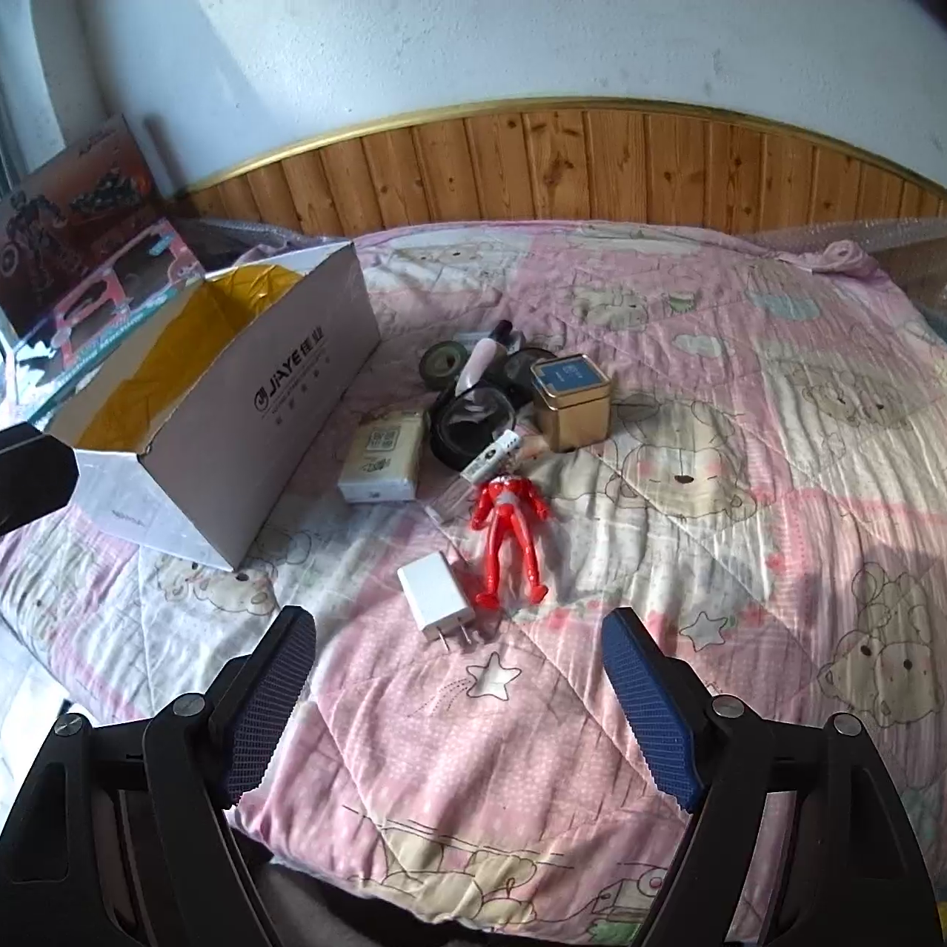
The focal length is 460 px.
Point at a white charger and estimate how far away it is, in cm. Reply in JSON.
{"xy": [433, 593], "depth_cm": 25.1}
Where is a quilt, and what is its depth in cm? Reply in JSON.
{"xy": [756, 460], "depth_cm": 28.9}
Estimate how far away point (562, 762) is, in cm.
19.2
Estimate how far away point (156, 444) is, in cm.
22.8
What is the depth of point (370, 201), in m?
0.696
